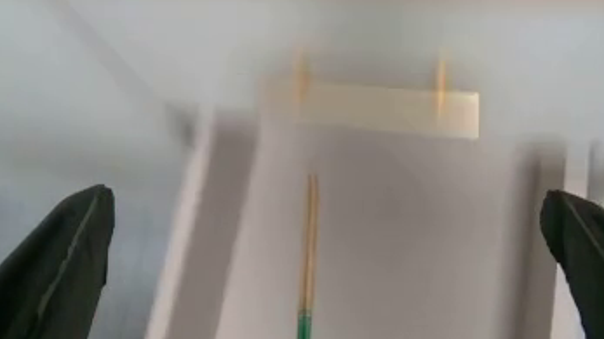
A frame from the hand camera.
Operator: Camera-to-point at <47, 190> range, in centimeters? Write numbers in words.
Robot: Ninety-two centimetres.
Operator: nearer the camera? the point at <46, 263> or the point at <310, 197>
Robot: The point at <46, 263>.
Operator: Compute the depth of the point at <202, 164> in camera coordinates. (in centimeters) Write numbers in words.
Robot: Fifty-five centimetres.
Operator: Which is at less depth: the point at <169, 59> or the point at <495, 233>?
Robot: The point at <169, 59>.
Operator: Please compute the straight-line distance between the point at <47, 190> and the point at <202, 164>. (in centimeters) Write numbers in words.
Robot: Forty-nine centimetres.
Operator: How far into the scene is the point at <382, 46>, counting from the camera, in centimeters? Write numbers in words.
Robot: Thirty-four centimetres.
